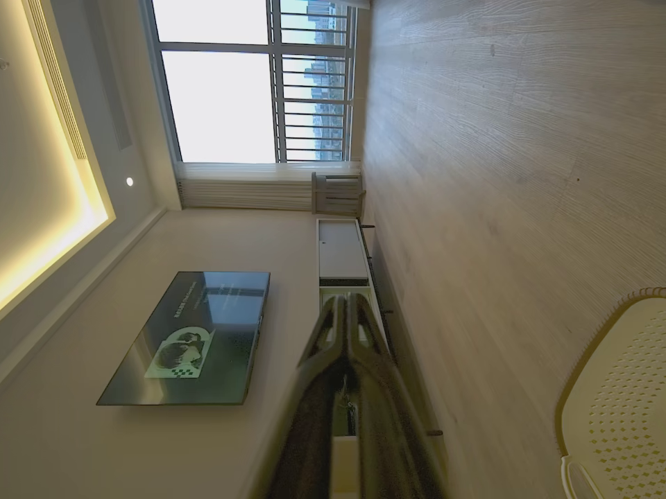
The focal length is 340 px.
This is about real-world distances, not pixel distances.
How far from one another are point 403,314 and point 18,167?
3.159 meters

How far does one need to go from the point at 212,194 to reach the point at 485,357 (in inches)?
155.45

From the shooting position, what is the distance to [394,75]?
2.266 meters

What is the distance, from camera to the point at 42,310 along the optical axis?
2718 mm

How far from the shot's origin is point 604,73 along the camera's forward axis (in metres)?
0.573

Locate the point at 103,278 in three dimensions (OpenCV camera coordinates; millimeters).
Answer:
(-2044, 260, 3109)

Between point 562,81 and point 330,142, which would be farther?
point 330,142

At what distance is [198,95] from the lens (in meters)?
4.226

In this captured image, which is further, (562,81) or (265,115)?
(265,115)

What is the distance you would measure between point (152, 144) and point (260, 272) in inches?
97.80

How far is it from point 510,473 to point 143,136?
463.5 cm

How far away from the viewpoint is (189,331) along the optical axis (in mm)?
2300

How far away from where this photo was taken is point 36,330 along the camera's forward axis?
2.594m

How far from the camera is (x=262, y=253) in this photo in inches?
129.53

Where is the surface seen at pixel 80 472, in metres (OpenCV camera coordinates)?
(-1.216, 1.075, 1.643)

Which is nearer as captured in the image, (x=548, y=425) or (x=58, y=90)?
(x=548, y=425)

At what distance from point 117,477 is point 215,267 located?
1789mm

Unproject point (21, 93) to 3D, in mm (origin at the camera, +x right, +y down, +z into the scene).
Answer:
(-2514, -1257, 2751)

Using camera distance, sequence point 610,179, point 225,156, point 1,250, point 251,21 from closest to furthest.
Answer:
1. point 610,179
2. point 1,250
3. point 251,21
4. point 225,156

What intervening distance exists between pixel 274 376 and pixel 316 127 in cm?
309.3

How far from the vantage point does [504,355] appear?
0.935 m

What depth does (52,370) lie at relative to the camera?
2212 millimetres

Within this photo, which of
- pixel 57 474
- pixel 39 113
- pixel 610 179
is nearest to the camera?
pixel 610 179
